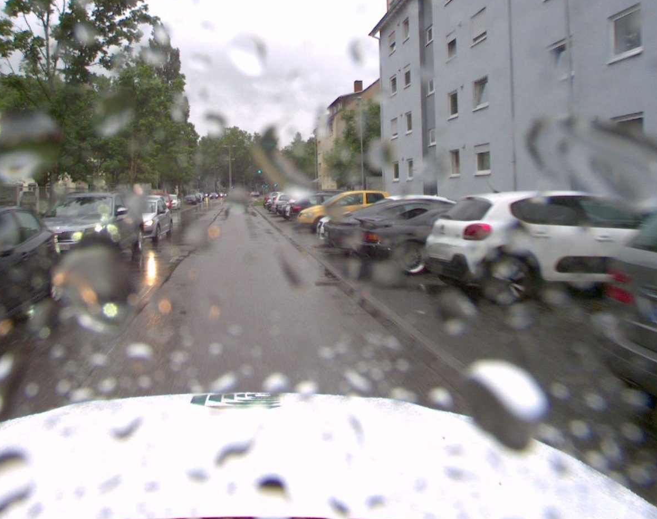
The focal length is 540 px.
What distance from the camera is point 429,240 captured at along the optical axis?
8.62 m

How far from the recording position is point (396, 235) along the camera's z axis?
33.7ft

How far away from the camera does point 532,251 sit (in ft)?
25.2

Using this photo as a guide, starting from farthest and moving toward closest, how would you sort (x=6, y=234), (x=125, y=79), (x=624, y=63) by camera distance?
1. (x=125, y=79)
2. (x=624, y=63)
3. (x=6, y=234)

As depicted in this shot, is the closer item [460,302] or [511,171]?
[460,302]

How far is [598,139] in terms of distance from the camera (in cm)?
1679

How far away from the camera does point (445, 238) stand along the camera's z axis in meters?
8.16

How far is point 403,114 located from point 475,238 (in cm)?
2744

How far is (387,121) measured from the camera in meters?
37.1

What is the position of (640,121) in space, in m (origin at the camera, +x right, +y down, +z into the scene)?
(8.32, -3.82, 16.33)

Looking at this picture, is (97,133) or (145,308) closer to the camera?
(145,308)

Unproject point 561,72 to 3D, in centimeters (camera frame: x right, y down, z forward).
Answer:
(742, -611, 1879)

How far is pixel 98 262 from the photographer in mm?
10637

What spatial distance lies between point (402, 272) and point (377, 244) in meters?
0.68

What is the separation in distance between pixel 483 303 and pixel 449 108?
21007 mm

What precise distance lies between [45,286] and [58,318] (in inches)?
26.9

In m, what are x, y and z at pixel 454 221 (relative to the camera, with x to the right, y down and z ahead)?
(1.69, -0.56, 8.04)

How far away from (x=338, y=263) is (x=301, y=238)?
606 cm

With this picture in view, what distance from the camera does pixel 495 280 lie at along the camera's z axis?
7.73 metres

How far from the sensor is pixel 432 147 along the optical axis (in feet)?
99.1

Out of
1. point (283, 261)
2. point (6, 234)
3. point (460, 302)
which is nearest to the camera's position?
point (6, 234)

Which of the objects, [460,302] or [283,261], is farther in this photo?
[283,261]

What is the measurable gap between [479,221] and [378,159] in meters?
36.6
